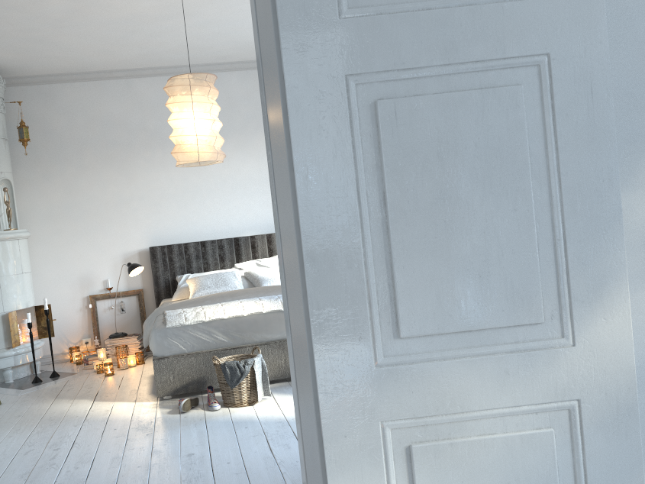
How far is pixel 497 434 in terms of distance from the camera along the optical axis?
1.43 m

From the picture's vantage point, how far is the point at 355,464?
1412 mm

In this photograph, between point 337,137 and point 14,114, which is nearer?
point 337,137

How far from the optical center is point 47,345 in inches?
261

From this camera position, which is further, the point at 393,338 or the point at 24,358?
the point at 24,358

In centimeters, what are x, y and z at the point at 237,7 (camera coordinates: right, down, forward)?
(-64, -178, 512)

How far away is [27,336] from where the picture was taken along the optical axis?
609 centimetres

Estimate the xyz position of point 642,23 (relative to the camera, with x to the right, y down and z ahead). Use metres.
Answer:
(0.75, -0.51, 1.62)

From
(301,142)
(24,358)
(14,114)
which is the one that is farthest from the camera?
(14,114)

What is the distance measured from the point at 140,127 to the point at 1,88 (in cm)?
133

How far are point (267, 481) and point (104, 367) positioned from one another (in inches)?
124

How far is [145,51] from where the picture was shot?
19.9ft

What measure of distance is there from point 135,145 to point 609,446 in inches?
238

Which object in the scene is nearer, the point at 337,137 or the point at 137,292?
the point at 337,137

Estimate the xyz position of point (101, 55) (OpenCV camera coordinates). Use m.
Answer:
(-1.99, -1.68, 6.01)

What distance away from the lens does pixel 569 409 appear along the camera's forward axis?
56.7 inches

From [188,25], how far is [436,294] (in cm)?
462

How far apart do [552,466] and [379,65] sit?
909mm

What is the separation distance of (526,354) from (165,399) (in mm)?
3806

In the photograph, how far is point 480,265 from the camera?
4.63 feet

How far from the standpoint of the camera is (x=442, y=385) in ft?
4.65

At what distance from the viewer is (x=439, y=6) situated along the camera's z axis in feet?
4.55

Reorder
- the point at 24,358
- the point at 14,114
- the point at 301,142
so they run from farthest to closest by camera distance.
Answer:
1. the point at 14,114
2. the point at 24,358
3. the point at 301,142
